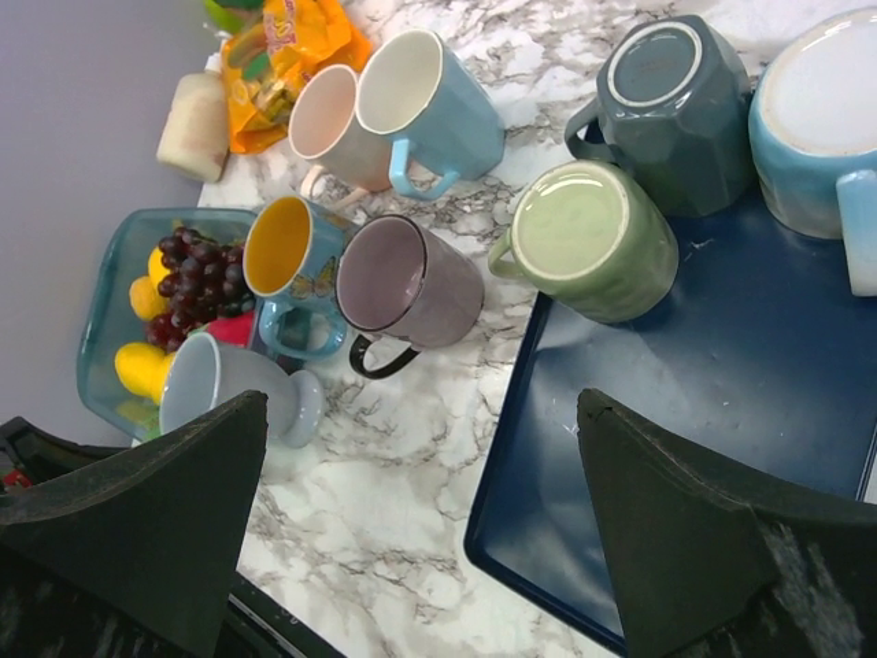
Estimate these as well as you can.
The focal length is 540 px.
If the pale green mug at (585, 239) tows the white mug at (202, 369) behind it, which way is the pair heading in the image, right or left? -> right
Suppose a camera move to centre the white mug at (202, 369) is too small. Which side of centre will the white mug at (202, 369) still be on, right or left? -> left
